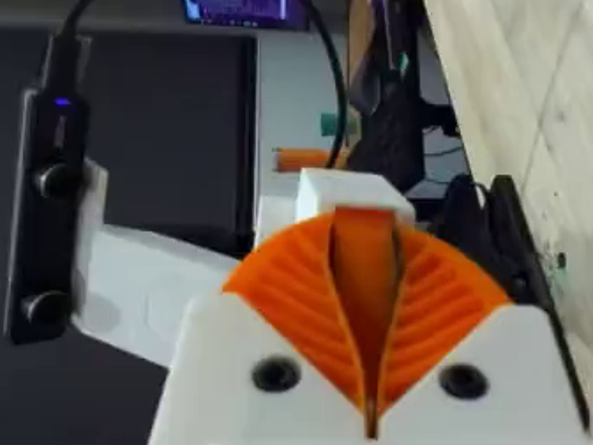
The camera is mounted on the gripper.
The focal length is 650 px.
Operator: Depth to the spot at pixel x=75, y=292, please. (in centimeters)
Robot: 32.6 centimeters.
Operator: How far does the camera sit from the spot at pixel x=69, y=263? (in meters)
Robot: 0.321 meters.
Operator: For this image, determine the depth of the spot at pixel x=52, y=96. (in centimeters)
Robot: 28.7 centimeters.
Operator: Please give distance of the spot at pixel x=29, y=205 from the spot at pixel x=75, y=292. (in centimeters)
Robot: 4.9 centimeters.
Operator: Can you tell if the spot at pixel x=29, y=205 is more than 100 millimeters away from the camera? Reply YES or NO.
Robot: YES.
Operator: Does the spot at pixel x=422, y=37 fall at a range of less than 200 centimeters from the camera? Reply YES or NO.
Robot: YES.
